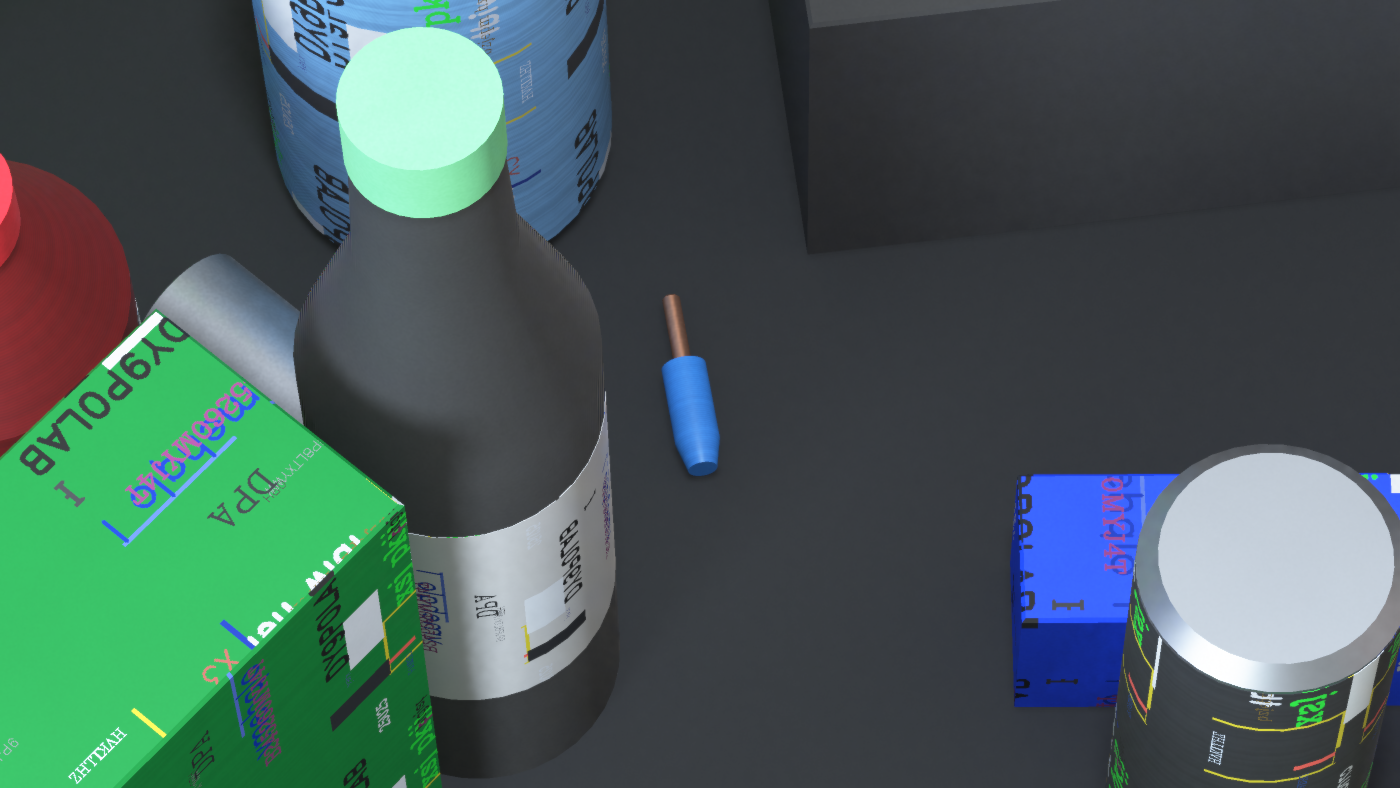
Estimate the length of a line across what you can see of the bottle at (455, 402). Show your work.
Real size ≈ 5.5 cm
Edges: (335, 450), (601, 345)
Apparent size = sqrt((601 - 335)^2 + (450 - 345)^2) = 286 px
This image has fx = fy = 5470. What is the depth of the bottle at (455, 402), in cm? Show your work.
Depth = focal length * real size / apparent size = 5470 * 5.5 / 286 = 105.2 cm
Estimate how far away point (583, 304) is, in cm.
105.7
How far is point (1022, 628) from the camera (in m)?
1.141
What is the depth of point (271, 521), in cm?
101.9
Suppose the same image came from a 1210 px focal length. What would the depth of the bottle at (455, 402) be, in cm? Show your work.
Depth = focal length * real size / apparent size = 1210 * 5.5 / 286 = 23.3 cm
